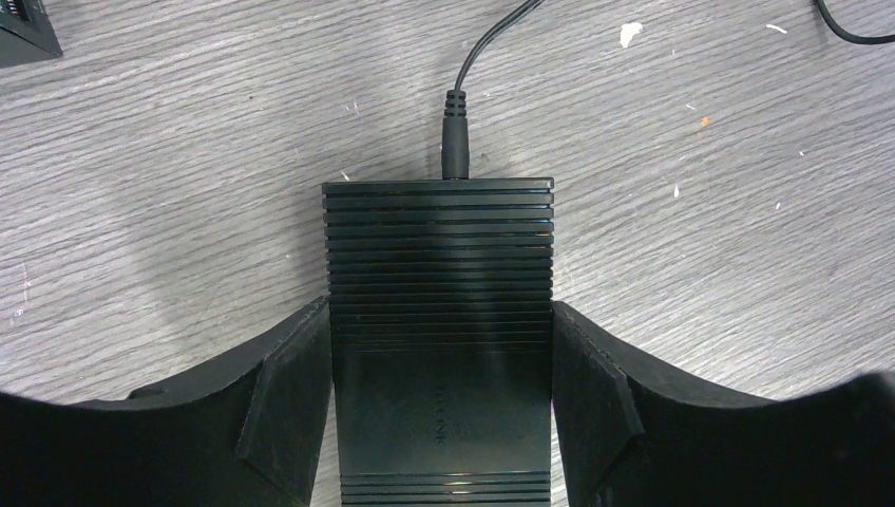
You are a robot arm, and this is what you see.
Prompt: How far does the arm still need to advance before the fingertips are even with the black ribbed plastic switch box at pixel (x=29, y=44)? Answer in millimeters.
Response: Around 40 millimeters to go.

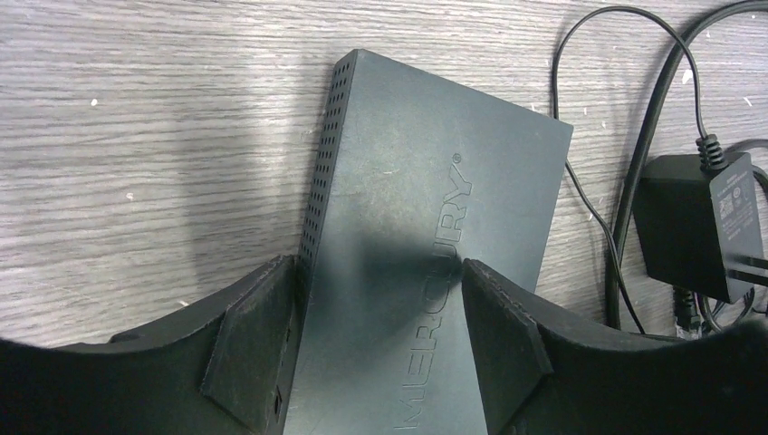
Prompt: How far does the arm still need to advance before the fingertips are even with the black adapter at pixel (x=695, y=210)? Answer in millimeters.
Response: Around 43 millimeters to go.

